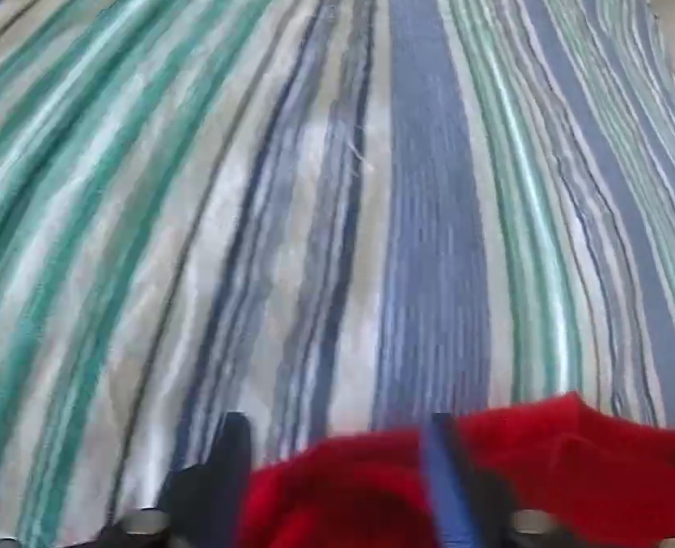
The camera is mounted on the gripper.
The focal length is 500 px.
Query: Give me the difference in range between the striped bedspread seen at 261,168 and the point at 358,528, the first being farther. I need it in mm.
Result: 60
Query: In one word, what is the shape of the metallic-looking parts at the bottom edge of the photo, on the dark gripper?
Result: Round
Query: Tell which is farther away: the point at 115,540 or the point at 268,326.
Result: point at 268,326
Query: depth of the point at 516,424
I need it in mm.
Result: 164
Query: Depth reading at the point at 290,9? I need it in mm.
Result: 265
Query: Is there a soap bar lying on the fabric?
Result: No, there isn't one.
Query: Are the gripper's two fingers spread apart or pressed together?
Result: Spread apart
